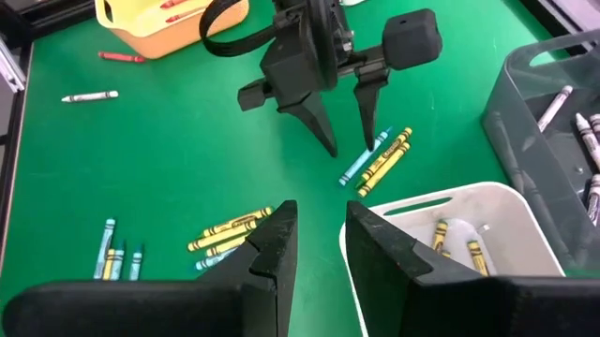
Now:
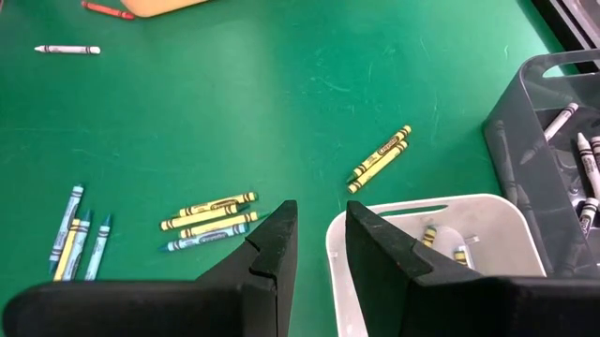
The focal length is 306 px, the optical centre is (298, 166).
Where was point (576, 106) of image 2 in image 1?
[570, 88]
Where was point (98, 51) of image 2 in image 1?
[117, 94]
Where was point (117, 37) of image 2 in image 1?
[132, 80]
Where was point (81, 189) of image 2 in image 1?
[113, 221]
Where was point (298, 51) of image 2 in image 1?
hidden
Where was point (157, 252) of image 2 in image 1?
[187, 272]
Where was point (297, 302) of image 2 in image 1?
[322, 307]
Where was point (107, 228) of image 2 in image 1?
[139, 255]
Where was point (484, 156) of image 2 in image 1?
[486, 148]
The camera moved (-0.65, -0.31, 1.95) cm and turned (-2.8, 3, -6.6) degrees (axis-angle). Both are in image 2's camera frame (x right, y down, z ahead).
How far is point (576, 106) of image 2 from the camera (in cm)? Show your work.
In image 1: (570, 88)
Lens distortion: small
With the camera's turn undone = (570, 88) rotated by (2.8, -3, 6.6) degrees = (553, 106)
Disparity in x = 553 − 576 = -23 px
Pixels from centre = 553 − 298 = 255 px
Depth = (focal length × move right − pixels from centre × move ahead) / disparity = (306 × (-0.65) − 255 × 1.95) / (-23) = (-198.9 − 497.25) / (-23) = -696.15 / (-23) = 30.3 cm
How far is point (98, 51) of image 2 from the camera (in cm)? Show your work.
In image 1: (117, 94)
Lens distortion: small
With the camera's turn undone = (117, 94) rotated by (2.8, -3, 6.6) degrees = (103, 53)
Disparity in x = 103 − 98 = 5 px, too small to triangulate
Depth ≈ 40.1 cm
